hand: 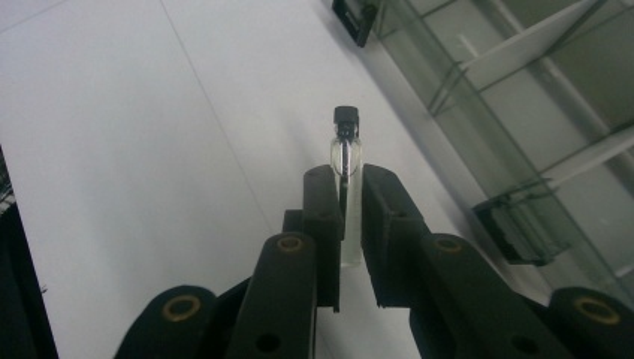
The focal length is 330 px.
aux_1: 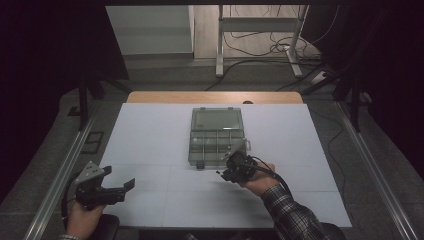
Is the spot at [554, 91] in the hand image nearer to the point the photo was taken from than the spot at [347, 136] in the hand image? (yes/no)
no
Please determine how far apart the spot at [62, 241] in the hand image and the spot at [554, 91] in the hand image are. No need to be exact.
9 inches
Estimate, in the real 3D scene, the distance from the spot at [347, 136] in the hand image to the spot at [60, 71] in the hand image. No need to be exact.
7 inches
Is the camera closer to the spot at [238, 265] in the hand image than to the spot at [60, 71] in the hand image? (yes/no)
yes
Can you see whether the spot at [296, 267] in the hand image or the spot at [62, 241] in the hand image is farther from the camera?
the spot at [62, 241] in the hand image
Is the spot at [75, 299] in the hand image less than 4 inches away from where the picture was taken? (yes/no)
no
